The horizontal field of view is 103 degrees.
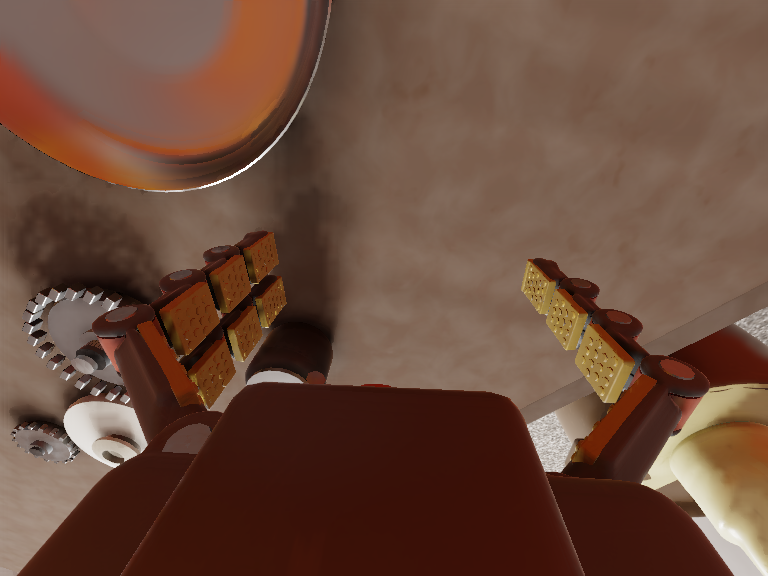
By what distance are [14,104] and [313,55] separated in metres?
0.25

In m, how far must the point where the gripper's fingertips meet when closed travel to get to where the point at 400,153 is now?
0.17

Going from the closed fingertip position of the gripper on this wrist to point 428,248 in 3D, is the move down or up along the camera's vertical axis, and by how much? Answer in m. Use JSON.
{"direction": "up", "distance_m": 0.034}

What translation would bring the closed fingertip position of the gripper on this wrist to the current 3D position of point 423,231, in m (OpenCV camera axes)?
(0.034, -0.051, 0.160)

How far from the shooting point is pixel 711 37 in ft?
0.78

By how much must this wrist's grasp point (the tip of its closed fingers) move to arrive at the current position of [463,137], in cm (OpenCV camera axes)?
(6.5, -13.0, 11.4)

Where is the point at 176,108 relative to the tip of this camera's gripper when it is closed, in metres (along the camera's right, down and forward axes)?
(-0.193, -0.151, 0.105)

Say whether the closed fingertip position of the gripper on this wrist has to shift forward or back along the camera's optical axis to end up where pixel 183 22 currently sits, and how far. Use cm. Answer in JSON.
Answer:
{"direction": "forward", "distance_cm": 8.0}

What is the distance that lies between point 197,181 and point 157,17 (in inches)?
5.14

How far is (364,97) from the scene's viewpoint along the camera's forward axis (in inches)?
10.71

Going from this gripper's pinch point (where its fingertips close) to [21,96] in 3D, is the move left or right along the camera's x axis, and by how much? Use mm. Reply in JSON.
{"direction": "left", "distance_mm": 308}

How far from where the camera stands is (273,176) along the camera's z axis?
0.31 meters

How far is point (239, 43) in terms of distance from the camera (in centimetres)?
25.0

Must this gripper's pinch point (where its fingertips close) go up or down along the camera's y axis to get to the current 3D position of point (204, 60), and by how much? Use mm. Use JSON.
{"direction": "up", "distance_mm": 184}

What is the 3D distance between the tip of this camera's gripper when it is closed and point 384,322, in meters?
0.23

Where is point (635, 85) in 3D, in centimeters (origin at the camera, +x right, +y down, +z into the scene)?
(21.0, -16.9, 25.6)

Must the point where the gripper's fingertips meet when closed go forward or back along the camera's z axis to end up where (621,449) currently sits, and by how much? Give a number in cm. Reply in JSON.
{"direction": "back", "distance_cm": 10.2}

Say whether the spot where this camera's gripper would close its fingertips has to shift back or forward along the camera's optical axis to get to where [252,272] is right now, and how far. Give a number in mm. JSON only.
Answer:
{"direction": "back", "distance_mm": 24}

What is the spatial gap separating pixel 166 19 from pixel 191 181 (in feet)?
0.42

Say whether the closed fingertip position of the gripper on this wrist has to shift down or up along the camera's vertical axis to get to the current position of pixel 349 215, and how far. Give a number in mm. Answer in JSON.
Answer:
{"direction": "up", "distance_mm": 68}
